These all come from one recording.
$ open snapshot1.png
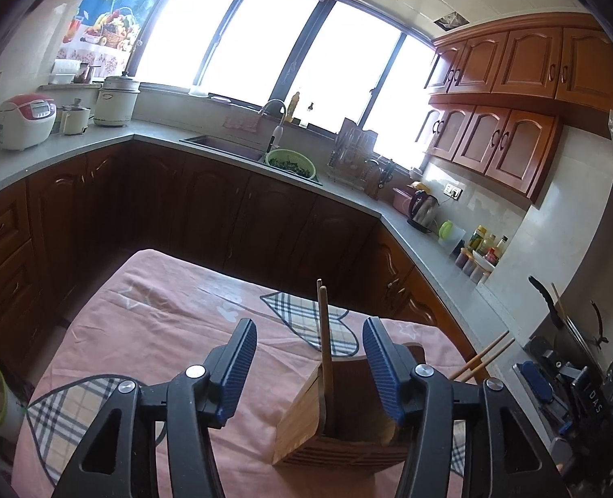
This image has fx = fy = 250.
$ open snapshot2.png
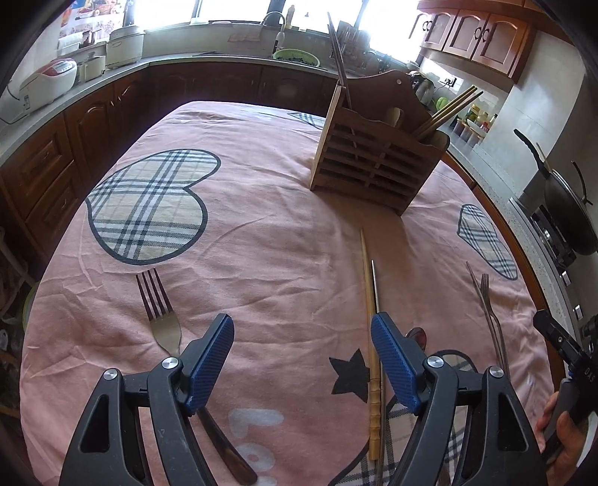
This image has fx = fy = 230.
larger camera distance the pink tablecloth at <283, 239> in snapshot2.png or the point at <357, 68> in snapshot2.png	The point at <357, 68> in snapshot2.png.
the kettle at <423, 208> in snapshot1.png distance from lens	4.8ft.
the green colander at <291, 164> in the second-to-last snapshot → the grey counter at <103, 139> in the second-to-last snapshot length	3.4ft.
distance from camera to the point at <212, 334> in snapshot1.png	1.1ft.
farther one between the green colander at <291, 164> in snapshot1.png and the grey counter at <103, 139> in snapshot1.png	The green colander.
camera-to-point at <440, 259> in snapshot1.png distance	3.5ft.
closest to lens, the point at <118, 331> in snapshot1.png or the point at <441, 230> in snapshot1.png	The point at <118, 331> in snapshot1.png.
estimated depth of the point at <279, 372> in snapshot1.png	1.1ft.
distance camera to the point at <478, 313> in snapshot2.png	0.9ft.
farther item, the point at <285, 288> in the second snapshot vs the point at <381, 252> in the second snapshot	The point at <381, 252> in the second snapshot.
